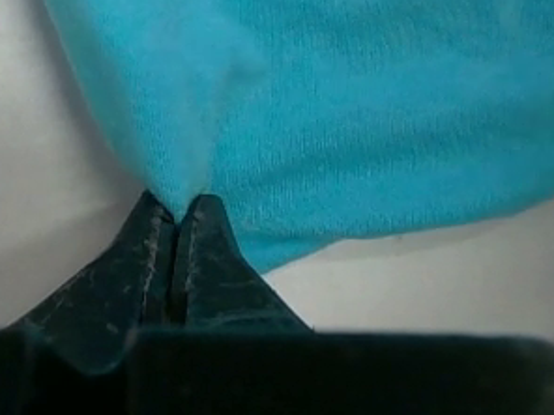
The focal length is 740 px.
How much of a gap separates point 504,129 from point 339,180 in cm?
4.2

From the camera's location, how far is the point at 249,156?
0.146 m

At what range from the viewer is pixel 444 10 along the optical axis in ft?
0.512

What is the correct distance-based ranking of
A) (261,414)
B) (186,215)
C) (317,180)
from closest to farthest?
(261,414), (186,215), (317,180)

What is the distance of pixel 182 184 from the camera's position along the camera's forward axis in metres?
0.134

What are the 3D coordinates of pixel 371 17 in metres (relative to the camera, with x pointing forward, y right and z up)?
(0.150, 0.019, 0.039)

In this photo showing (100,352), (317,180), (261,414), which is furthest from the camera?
(317,180)

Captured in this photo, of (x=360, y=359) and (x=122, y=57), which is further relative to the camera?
(x=122, y=57)

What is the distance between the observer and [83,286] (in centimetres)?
9.4

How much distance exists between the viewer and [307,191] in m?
0.154

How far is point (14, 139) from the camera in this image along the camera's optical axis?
5.41 inches

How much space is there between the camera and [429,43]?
15.7 centimetres

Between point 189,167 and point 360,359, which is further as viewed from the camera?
point 189,167

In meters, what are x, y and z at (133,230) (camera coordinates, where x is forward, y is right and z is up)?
(0.117, -0.023, -0.004)

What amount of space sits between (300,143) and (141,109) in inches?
1.40

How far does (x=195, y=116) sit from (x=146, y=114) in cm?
1.1

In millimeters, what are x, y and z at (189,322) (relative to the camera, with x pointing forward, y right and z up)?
(82, -10, -13)

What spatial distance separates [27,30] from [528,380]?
0.403ft

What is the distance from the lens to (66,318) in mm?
83

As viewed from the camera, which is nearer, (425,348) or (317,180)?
(425,348)

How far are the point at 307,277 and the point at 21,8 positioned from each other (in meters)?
0.084

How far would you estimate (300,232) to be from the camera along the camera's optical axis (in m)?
0.156

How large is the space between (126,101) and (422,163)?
0.224 feet
